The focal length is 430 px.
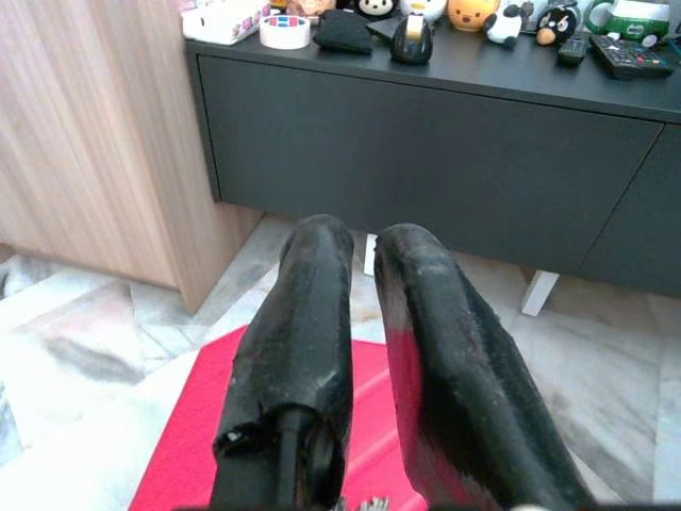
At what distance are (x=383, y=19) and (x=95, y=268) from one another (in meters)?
0.825

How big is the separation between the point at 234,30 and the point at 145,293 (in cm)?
64.1

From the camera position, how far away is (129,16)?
62.8 cm

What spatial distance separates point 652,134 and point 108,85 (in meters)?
0.824

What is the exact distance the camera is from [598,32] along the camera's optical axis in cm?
88.9

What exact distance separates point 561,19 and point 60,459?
4.024ft

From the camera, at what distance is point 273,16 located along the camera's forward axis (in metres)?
0.755

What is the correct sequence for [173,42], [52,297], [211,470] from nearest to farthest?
[211,470] < [173,42] < [52,297]

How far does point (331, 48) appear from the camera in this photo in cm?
75.2

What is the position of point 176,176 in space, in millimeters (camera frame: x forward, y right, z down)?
(817, -312, -143)

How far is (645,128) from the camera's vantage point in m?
0.644

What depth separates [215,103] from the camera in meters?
0.805

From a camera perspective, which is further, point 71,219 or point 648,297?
point 648,297

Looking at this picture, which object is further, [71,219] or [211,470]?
[71,219]

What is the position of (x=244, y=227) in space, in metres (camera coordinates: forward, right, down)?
(1.153, -0.257, -0.064)

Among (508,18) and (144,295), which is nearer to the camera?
(508,18)

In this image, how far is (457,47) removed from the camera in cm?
77.5

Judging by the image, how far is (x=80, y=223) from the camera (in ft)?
2.921

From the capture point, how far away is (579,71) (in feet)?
2.386

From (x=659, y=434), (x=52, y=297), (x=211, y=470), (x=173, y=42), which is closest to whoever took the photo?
(x=211, y=470)

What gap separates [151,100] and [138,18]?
0.120 metres

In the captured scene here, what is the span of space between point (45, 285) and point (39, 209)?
0.795 feet

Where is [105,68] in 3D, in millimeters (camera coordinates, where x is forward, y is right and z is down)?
(627, -343, -267)
